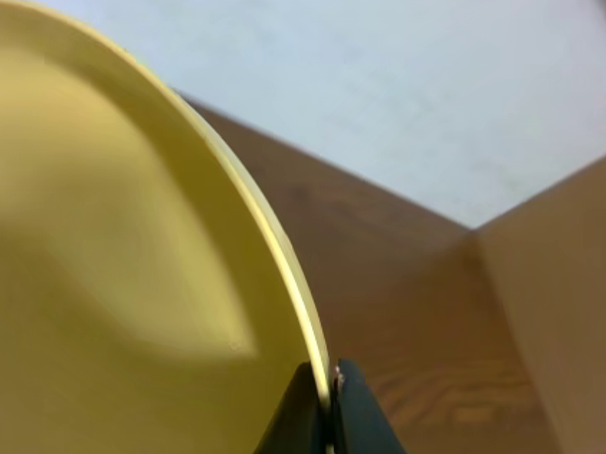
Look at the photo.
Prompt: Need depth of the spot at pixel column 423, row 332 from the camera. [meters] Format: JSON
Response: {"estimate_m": 0.618}

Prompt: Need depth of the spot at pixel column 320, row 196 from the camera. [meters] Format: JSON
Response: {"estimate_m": 0.621}

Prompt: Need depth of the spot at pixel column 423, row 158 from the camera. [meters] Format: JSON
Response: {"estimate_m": 0.690}

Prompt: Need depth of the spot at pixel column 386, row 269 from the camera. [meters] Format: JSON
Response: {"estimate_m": 0.639}

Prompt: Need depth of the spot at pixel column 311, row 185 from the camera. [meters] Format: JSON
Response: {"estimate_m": 0.620}

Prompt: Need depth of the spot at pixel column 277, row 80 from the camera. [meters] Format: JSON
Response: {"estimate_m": 0.525}

